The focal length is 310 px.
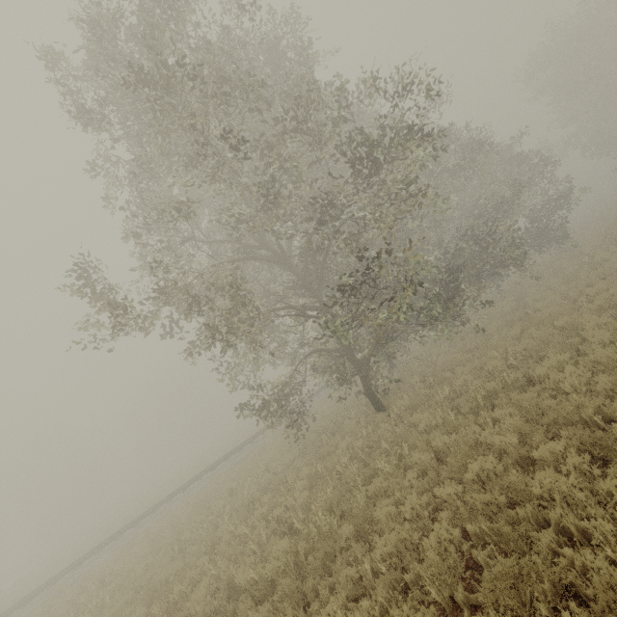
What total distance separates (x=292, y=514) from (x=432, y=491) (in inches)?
155

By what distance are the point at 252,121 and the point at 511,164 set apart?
59.6 feet

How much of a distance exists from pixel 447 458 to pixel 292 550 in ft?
13.6

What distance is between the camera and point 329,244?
12.4 meters

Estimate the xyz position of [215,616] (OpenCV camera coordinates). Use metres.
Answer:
(-2.16, 7.16, 7.17)

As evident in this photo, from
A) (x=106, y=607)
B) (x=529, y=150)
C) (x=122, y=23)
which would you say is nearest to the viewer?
(x=122, y=23)

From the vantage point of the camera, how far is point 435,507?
21.0 feet

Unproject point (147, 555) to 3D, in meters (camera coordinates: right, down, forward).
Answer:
(-7.11, 10.89, 13.59)

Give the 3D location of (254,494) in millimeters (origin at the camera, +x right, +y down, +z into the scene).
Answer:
(-2308, 7863, 13070)

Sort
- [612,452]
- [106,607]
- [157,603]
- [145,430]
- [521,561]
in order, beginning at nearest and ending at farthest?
[521,561] → [612,452] → [157,603] → [106,607] → [145,430]

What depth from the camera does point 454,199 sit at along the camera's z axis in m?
17.2

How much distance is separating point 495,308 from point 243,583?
17886 millimetres

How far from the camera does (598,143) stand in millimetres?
29281

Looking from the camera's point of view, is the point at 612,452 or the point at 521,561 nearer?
the point at 521,561

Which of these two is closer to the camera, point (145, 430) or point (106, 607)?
point (106, 607)

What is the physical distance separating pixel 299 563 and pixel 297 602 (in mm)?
644

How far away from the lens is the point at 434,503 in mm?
6074

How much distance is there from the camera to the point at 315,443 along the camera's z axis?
1363cm

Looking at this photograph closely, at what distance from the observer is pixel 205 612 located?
23.6 ft

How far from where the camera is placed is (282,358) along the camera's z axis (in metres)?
20.5

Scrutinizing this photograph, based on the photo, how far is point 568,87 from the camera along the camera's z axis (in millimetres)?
27688

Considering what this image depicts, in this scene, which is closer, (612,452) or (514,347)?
(612,452)
